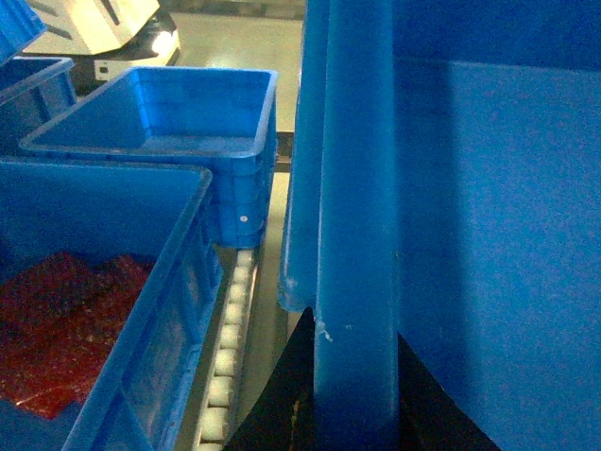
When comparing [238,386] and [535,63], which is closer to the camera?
[535,63]

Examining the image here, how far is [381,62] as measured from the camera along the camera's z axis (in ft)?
0.295

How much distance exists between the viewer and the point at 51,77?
33.22 inches

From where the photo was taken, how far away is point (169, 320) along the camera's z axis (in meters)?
0.364

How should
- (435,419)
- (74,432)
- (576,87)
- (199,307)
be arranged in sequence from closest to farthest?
(435,419) < (74,432) < (576,87) < (199,307)

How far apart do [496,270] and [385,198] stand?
0.634ft

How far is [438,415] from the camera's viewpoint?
0.063 meters

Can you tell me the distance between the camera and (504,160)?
26.6cm

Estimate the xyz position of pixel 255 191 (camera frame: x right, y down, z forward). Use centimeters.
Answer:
(-6.4, -4.9, 54.8)

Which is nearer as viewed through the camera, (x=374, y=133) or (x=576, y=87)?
(x=374, y=133)

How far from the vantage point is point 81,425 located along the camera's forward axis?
22.4 cm

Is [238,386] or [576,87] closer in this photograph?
[576,87]

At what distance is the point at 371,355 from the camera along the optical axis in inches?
2.66

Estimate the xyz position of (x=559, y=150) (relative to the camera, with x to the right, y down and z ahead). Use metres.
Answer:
(0.188, -0.054, 0.272)

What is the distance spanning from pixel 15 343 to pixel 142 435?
0.739ft

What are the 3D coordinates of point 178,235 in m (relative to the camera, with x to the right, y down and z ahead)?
(-0.116, 0.010, 0.364)

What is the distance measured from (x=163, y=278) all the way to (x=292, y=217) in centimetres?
25.0

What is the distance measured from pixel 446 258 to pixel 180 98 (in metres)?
0.765

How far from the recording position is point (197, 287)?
0.446 m

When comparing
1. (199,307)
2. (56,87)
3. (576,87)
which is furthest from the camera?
(56,87)

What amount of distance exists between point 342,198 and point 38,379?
1.464ft

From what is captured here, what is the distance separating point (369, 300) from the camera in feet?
0.232

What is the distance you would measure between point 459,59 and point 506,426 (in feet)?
0.842
